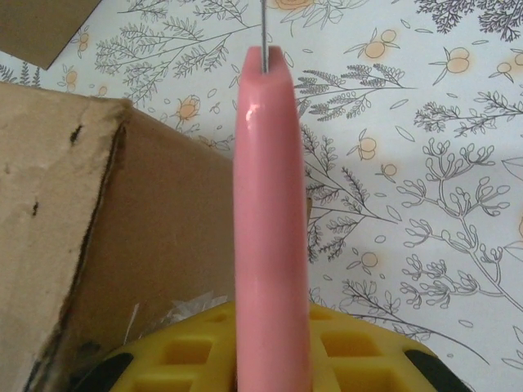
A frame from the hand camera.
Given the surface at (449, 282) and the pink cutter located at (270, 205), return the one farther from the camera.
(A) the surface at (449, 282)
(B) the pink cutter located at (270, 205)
A
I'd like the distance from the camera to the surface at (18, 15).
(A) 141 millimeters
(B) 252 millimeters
B
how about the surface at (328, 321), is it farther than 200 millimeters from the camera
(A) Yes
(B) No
B
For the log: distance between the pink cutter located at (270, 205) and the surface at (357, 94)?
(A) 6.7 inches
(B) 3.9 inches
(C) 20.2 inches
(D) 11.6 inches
A
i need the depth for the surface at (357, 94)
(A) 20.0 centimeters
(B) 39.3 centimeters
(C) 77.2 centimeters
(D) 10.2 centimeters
A
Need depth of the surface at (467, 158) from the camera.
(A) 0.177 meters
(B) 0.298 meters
A
